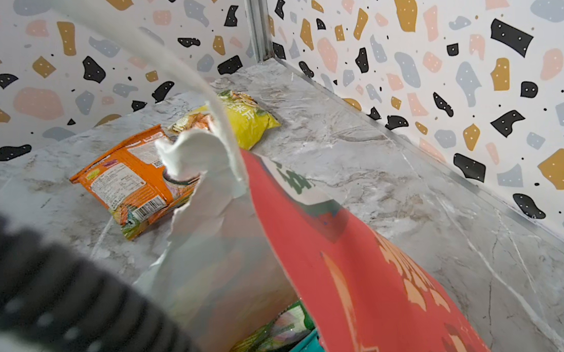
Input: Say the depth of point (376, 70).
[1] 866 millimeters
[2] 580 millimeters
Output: 2
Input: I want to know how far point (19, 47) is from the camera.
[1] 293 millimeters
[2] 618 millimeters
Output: 2
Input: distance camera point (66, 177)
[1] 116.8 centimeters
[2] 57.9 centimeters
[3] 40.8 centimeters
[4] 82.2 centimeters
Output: 2
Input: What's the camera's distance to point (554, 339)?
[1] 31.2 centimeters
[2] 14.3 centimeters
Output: 1
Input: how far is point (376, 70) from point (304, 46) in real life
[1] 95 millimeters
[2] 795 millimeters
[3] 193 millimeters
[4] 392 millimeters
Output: 3
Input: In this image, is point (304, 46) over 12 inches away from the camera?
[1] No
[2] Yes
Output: 2
